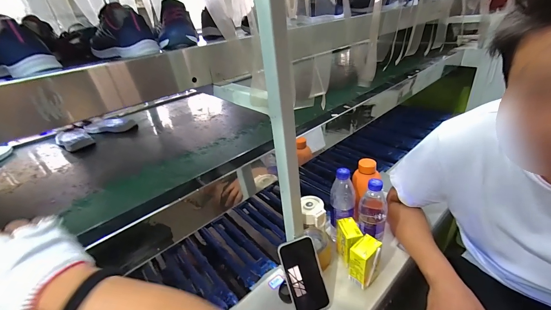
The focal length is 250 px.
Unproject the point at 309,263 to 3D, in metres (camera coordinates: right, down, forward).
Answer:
(0.075, 0.239, 0.555)

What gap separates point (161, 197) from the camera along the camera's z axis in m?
0.46

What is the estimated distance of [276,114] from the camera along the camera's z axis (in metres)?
0.42

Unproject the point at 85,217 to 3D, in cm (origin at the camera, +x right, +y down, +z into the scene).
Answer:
(-36.9, 12.2, 48.8)

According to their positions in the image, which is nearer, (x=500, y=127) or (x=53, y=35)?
(x=500, y=127)

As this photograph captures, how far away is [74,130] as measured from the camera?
2.646ft

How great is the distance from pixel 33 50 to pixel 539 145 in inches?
31.01

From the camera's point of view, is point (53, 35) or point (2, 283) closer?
point (2, 283)

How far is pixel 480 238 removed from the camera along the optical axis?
0.59m

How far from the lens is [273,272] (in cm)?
64.9

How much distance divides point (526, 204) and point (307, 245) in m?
0.44

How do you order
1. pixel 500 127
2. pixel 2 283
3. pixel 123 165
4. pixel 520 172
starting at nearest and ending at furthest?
pixel 2 283, pixel 500 127, pixel 520 172, pixel 123 165

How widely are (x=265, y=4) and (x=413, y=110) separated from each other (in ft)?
4.92

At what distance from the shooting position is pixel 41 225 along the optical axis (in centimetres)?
34.9

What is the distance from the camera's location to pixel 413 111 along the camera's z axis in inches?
61.04

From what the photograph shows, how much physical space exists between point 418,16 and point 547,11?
67.6 centimetres

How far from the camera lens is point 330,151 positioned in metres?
1.22

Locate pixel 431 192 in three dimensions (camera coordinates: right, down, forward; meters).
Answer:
(0.381, 0.091, 0.613)

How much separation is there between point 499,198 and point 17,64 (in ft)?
2.93

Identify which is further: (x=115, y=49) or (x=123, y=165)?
(x=123, y=165)

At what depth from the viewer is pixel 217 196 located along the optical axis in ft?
3.33

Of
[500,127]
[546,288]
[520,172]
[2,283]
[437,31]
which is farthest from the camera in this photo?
[437,31]

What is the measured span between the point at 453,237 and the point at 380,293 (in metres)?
0.42
